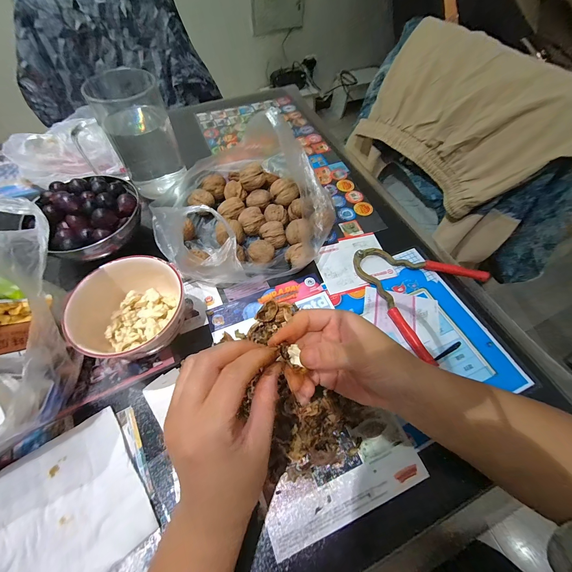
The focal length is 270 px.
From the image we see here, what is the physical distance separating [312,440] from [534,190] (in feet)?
1.887

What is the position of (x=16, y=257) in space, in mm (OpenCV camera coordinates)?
(-210, -22, 209)

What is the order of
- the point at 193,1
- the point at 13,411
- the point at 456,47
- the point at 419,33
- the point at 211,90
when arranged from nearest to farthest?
the point at 13,411 < the point at 456,47 < the point at 419,33 < the point at 211,90 < the point at 193,1

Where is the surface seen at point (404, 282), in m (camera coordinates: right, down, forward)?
(0.163, -0.005, 0.368)

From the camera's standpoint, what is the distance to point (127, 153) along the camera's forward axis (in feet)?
1.270

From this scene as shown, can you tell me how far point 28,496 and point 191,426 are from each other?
218mm

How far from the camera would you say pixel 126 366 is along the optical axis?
30.6 centimetres

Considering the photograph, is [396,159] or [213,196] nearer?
[213,196]

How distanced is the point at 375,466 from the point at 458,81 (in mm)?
658

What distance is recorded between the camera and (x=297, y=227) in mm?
370

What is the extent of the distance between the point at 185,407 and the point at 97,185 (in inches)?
13.99

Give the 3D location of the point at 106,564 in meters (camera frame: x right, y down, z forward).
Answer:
(-0.144, 0.224, 0.216)

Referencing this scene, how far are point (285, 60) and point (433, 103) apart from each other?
157.2 centimetres

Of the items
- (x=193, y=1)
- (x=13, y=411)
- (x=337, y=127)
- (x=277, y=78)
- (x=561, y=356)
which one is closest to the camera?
(x=13, y=411)

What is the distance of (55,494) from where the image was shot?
0.236 metres

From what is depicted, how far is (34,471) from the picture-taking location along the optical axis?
0.786 feet

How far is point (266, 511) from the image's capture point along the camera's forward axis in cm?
23.8

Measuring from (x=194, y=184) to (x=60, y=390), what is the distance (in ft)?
1.020

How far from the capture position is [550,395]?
29.4 cm

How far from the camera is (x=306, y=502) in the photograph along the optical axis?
24.2 centimetres

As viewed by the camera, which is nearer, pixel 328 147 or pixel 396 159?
pixel 328 147

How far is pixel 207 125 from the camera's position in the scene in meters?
0.563

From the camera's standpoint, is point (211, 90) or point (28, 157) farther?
point (211, 90)
